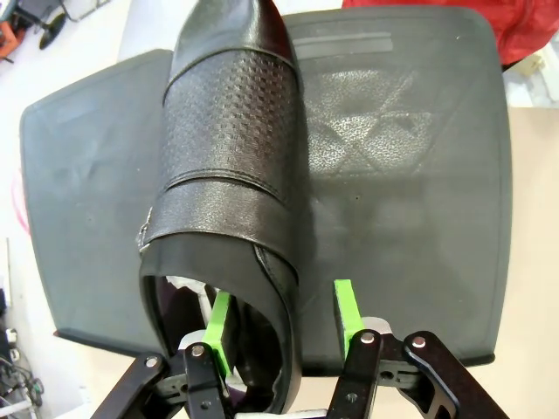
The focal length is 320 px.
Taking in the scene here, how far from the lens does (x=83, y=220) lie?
242 mm

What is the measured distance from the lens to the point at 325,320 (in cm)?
20.9

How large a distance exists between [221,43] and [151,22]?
73.31 inches

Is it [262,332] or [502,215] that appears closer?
[262,332]

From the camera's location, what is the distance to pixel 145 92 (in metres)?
0.208

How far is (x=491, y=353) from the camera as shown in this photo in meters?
0.186

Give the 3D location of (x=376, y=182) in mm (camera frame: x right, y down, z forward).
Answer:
(57, -19, 187)

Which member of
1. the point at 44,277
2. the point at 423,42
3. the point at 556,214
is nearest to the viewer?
the point at 423,42

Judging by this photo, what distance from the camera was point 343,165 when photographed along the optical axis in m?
0.189

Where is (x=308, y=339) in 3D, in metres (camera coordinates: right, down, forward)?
(0.019, 0.088, 0.213)

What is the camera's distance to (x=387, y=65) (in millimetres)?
172

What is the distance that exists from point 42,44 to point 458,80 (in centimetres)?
300.1

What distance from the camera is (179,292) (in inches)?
6.34

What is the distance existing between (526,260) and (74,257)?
42.7cm

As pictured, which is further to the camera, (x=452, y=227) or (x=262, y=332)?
(x=452, y=227)

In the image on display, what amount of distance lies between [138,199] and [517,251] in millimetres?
334

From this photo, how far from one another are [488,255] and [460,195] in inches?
1.80

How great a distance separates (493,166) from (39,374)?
2.552 metres

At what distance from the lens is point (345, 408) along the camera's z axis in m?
0.072

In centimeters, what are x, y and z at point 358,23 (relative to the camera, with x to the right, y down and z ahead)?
(4.8, -12.0, 17.0)

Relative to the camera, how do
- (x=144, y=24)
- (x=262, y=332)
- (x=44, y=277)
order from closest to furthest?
(x=262, y=332) → (x=44, y=277) → (x=144, y=24)

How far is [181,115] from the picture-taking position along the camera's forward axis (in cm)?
14.6

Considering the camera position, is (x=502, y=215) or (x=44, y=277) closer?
(x=502, y=215)
